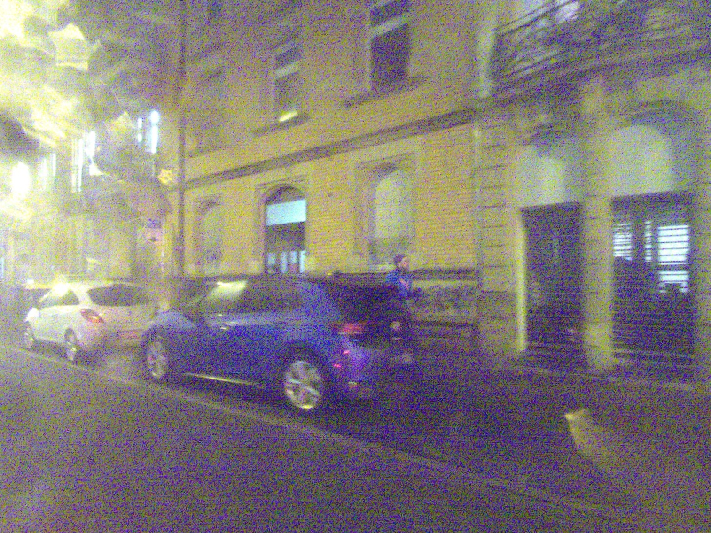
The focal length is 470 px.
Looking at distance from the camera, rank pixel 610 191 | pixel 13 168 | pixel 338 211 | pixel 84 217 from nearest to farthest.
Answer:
pixel 610 191 < pixel 338 211 < pixel 84 217 < pixel 13 168

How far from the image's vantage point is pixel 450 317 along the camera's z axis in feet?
26.6

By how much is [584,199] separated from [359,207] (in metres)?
3.95

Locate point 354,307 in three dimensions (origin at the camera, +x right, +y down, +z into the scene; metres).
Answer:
(-0.02, 0.42, 4.99)

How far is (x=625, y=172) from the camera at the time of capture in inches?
273

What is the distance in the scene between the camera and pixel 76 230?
17.7 meters

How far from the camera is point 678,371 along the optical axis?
6.83 meters

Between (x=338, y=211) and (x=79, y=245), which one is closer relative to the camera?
(x=338, y=211)

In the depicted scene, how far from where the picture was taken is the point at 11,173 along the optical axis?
892 inches

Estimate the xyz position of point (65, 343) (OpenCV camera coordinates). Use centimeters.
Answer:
(-529, 138, 814)

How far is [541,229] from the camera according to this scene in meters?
7.97

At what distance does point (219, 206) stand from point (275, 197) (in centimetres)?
215

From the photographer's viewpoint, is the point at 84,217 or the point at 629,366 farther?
the point at 84,217

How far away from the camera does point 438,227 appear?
8.32 m

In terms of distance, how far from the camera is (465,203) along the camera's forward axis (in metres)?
8.05

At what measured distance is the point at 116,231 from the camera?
578 inches

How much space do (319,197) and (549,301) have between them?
16.0ft

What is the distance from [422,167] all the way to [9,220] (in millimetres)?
23600

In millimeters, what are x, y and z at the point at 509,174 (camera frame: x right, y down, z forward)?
(2396, -1404, 7610)

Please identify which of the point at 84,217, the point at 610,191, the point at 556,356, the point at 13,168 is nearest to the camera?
the point at 610,191

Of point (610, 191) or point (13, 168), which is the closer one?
point (610, 191)

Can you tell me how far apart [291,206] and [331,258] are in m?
2.92

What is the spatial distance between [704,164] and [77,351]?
31.5ft
